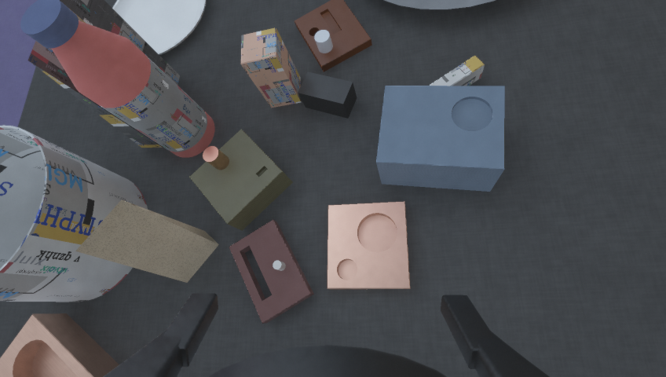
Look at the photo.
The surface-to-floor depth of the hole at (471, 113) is 0.3 centimetres.
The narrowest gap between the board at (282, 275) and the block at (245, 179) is 1.1 centimetres.
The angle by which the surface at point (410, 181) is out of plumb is 0 deg.
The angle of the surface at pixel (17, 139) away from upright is 1 deg.
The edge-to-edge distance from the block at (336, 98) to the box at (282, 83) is 0.6 centimetres.
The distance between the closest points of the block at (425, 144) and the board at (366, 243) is 1.7 centimetres.
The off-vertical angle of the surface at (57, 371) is 90 deg.
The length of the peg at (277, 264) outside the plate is 1.0 centimetres.
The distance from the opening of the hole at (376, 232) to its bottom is 0.8 centimetres.
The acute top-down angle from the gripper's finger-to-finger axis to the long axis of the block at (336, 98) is 22 deg.
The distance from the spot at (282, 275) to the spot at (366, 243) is 7.6 centimetres.
